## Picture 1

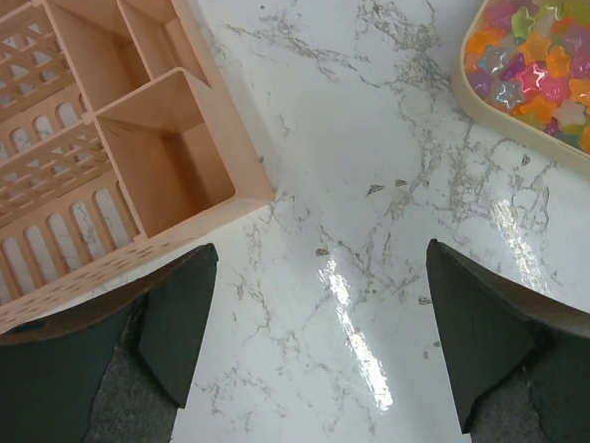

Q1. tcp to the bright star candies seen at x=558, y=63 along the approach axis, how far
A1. ~16.3 centimetres.

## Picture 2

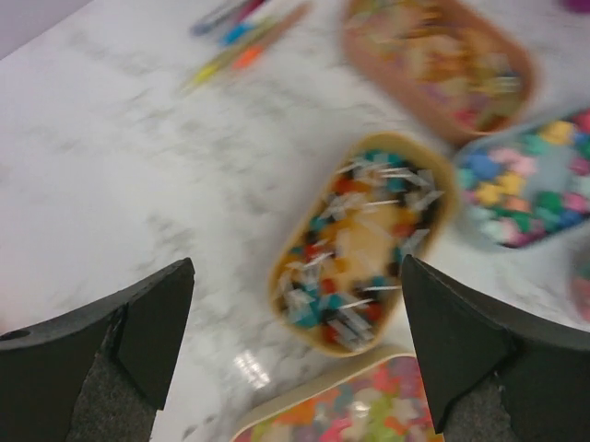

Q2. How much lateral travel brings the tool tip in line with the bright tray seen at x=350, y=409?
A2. Right: 4.6 centimetres.

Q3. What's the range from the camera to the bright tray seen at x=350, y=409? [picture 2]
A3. ~31.5 centimetres.

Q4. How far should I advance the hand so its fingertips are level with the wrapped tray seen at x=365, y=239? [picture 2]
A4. ~11.8 centimetres.

